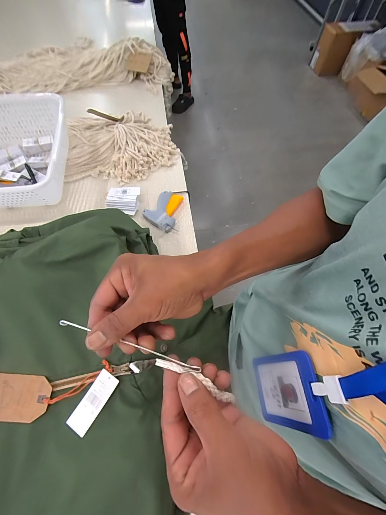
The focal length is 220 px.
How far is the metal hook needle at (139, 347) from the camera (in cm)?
19.7
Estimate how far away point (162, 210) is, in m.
0.613
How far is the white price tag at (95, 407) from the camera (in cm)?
32.8
